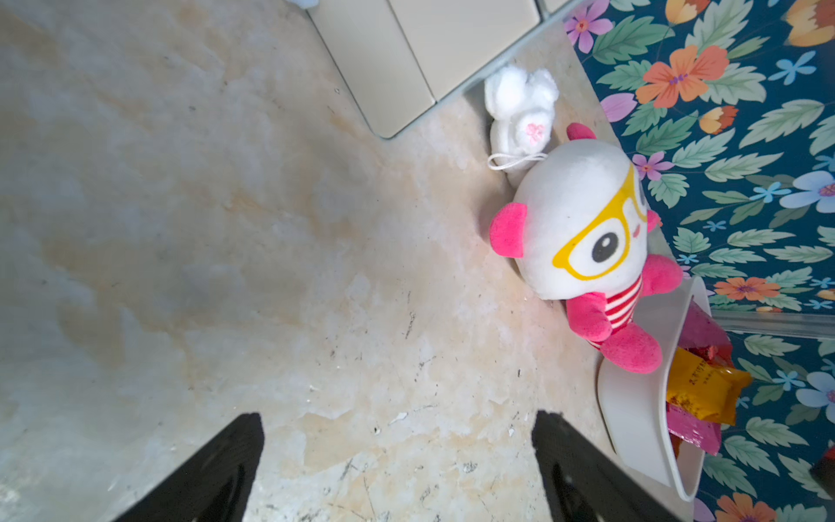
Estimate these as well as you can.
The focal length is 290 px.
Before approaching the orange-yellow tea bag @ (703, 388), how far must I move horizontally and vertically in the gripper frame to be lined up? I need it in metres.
Shift 0.292 metres right and 0.143 metres down.
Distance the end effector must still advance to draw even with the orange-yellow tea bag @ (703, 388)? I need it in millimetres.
Close to 139 millimetres.
